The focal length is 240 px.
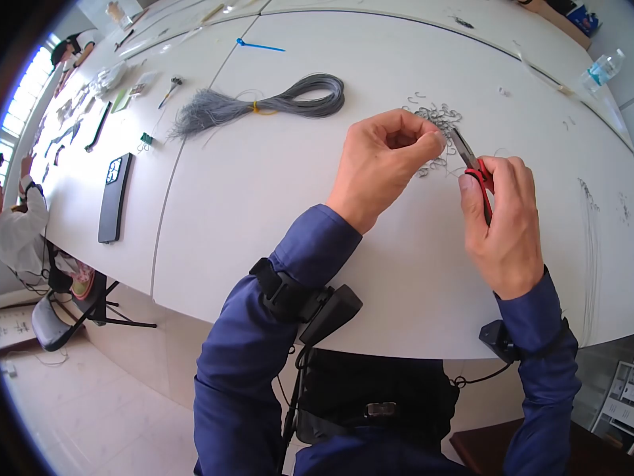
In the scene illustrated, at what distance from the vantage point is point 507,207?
14.9 cm

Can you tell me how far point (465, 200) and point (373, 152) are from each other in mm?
91

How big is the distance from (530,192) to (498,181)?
38mm

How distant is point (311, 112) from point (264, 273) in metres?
0.22

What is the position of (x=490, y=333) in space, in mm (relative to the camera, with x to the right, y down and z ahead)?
(196, 109, 210)

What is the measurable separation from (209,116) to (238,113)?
0.06 m

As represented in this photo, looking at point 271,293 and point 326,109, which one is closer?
point 271,293

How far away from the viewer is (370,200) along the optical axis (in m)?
0.18

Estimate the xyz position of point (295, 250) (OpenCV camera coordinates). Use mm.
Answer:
(-18, 11, 201)

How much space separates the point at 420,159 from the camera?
0.17m

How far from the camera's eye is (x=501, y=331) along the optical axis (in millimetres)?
198

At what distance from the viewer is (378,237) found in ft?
0.83

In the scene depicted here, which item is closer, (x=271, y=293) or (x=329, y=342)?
(x=271, y=293)

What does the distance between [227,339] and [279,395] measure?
1.754 ft

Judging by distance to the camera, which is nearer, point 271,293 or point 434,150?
point 434,150

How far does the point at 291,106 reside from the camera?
0.29 metres

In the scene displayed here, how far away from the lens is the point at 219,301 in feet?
0.94

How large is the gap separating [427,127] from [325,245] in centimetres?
14.0

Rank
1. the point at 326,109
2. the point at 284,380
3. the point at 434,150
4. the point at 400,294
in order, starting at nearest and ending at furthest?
the point at 434,150
the point at 400,294
the point at 326,109
the point at 284,380

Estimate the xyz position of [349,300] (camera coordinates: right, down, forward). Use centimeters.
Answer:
(3.0, 5.8, 22.0)

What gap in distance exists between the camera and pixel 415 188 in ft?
0.88

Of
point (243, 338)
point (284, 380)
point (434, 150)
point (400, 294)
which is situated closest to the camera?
point (434, 150)

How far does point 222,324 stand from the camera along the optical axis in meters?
0.22
